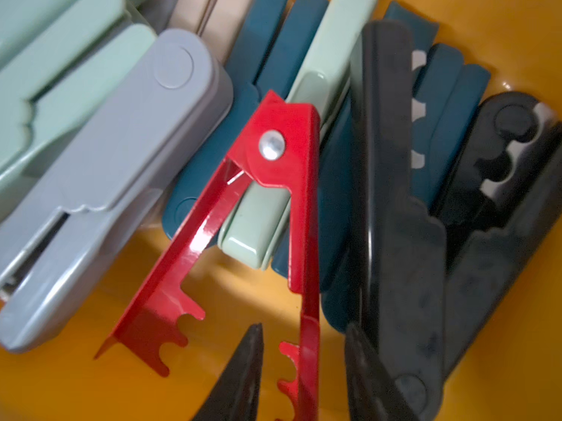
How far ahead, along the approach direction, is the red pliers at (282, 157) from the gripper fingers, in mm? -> Approximately 22 millimetres.
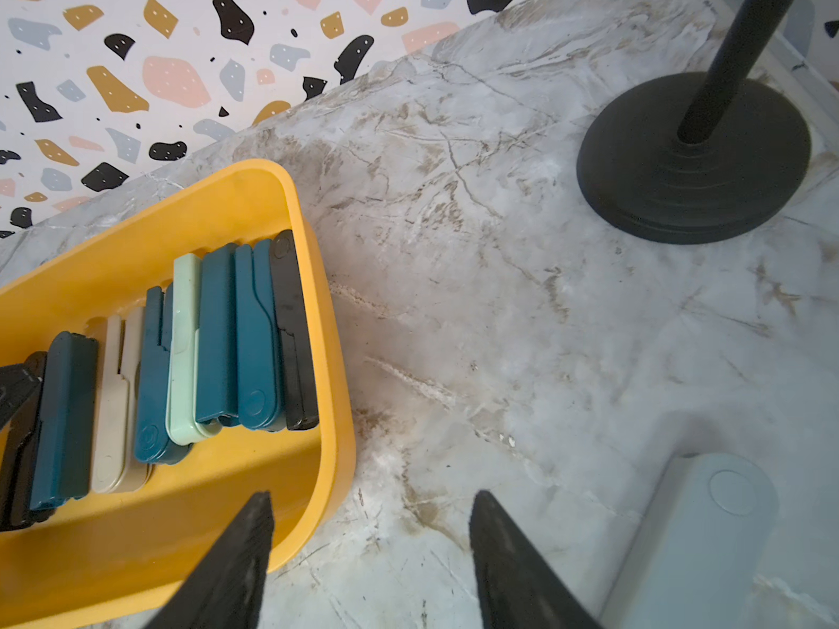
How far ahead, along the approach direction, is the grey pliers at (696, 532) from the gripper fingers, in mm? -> Approximately 35 millimetres.
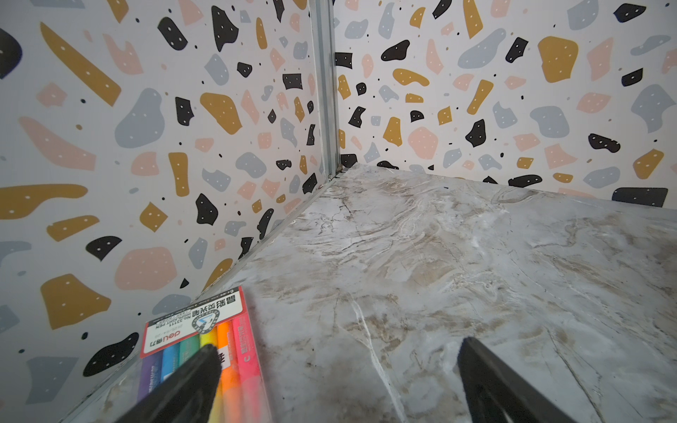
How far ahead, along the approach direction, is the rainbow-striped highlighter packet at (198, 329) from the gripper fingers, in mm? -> Approximately 95 millimetres.
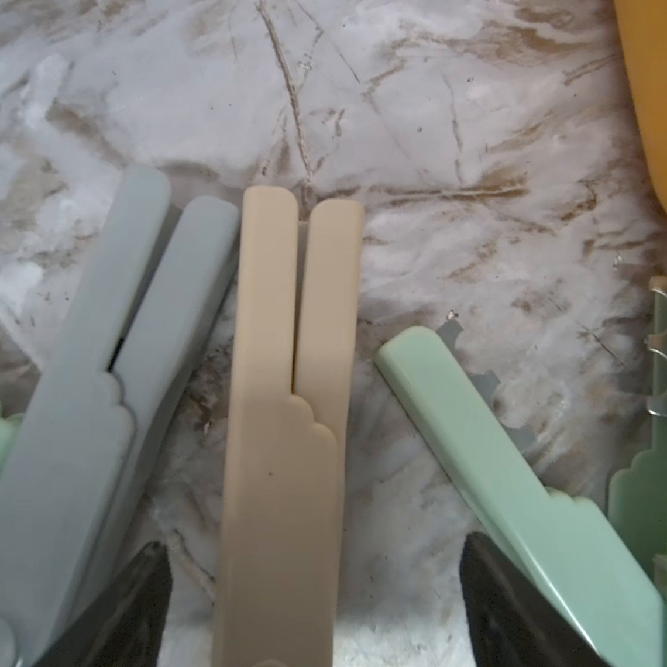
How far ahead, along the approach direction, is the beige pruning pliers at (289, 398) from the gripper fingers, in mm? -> Approximately 25 millimetres.
